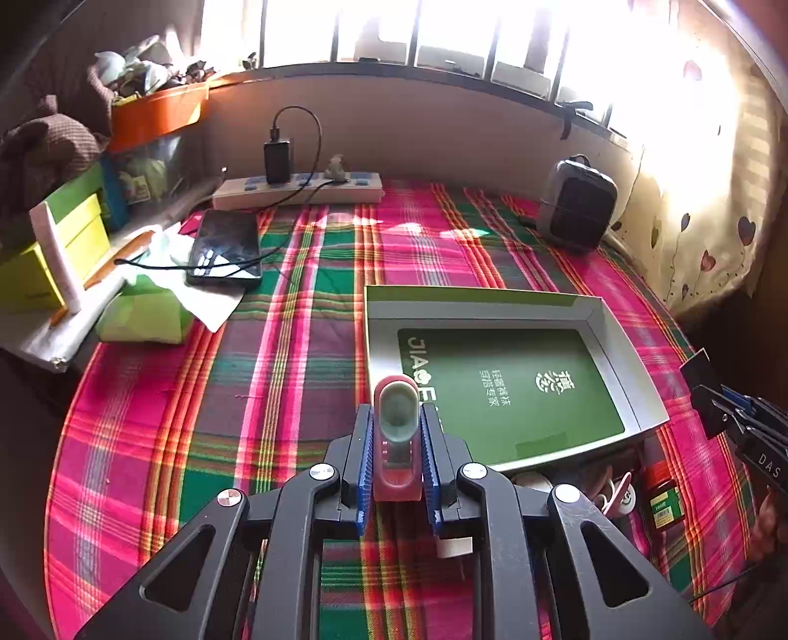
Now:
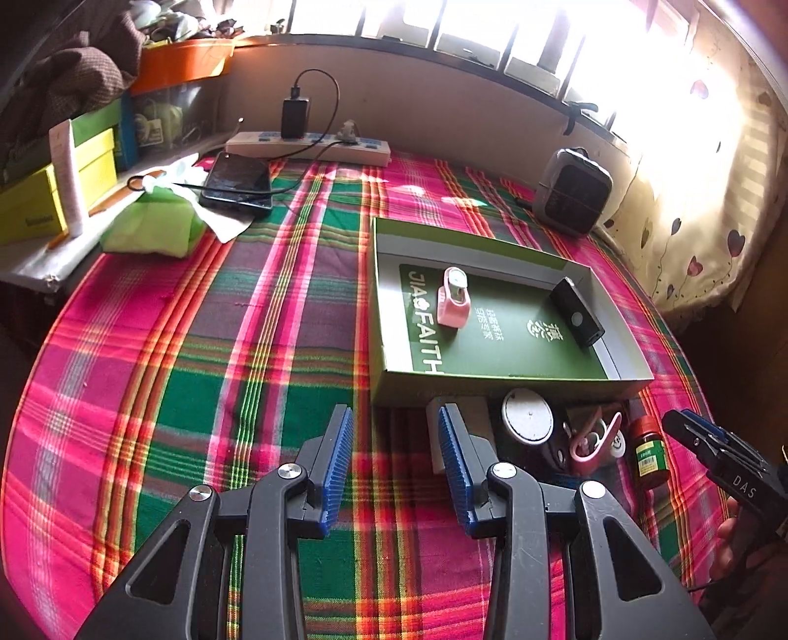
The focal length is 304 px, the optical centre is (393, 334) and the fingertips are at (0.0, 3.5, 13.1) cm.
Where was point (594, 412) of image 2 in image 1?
[604, 472]
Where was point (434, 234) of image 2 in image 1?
[428, 293]
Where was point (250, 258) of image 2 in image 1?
[246, 339]
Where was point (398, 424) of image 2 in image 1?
[403, 514]
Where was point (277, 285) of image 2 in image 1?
[274, 371]
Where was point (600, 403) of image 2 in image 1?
[612, 455]
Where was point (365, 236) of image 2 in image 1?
[360, 299]
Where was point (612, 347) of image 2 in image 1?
[626, 384]
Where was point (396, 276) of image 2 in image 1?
[394, 347]
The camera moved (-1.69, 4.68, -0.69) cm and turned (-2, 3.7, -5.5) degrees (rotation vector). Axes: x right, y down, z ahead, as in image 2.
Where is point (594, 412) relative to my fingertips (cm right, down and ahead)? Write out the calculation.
In image 1: (604, 472)
Lens distortion: too large to triangulate
Estimated depth ≈ 17.2 cm
Right of the camera ≈ 14.0 cm
Down from the camera ≈ 5.4 cm
Offset = (right, down, depth) − fingertips = (14.0, 5.4, 17.2) − (0.0, 3.5, 13.1) = (14.0, 1.9, 4.1) cm
Between the fingers? no
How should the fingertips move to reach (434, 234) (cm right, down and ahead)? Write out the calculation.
In image 1: (428, 293)
Lens distortion: too large to triangulate
Estimated depth ≈ 24.6 cm
Right of the camera ≈ 3.5 cm
Down from the camera ≈ -8.5 cm
Offset = (right, down, depth) − fingertips = (3.5, -8.5, 24.6) − (0.0, 3.5, 13.1) = (3.5, -12.0, 11.5) cm
Between the fingers? no
